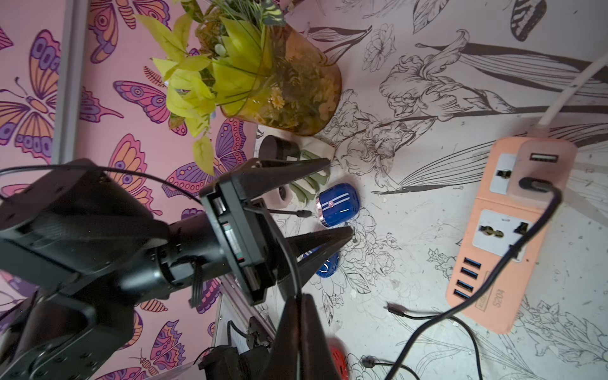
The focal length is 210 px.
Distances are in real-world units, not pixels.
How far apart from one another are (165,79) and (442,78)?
0.34 m

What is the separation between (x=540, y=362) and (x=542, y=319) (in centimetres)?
3.3

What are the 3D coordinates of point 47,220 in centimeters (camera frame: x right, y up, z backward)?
(-14.7, -1.9, -12.5)

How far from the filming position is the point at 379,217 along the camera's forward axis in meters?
0.31

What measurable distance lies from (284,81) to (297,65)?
35mm

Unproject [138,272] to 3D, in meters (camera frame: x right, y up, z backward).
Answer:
(-0.130, -0.065, -0.173)

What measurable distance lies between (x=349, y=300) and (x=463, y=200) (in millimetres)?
209

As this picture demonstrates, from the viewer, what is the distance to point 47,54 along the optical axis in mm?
421

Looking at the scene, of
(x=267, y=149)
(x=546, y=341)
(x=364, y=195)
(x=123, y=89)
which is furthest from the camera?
(x=123, y=89)

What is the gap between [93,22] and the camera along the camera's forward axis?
0.45 meters

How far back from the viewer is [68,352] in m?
0.15

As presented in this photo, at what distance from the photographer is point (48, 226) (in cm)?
12.5

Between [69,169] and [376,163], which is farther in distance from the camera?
[376,163]

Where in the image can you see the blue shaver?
[338, 205]

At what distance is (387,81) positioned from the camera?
318 mm

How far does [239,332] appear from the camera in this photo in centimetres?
55.2

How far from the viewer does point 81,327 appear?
0.16 meters

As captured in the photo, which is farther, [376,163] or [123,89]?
[123,89]
